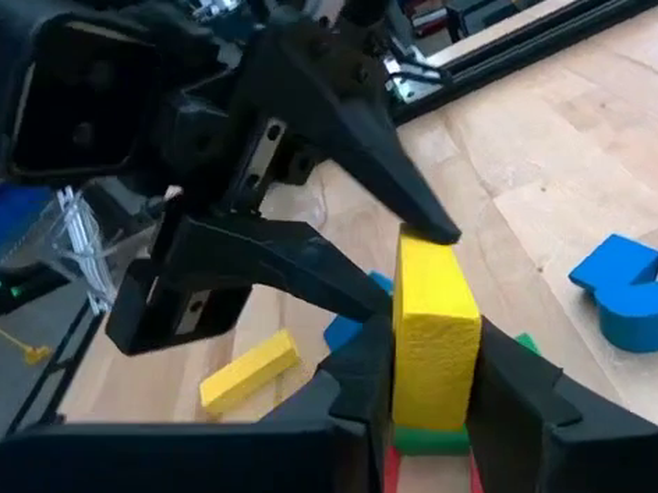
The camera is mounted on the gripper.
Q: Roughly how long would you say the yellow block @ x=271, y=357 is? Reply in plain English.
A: The span of the yellow block @ x=271, y=357 along its longest direction is 7.5 centimetres.
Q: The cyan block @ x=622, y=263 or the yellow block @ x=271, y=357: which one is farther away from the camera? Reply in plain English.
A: Comparing the yellow block @ x=271, y=357 and the cyan block @ x=622, y=263, the more distant object is the yellow block.
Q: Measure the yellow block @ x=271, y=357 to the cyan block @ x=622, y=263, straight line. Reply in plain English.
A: The 3D distance between the yellow block @ x=271, y=357 and the cyan block @ x=622, y=263 comes to 22.8 centimetres.
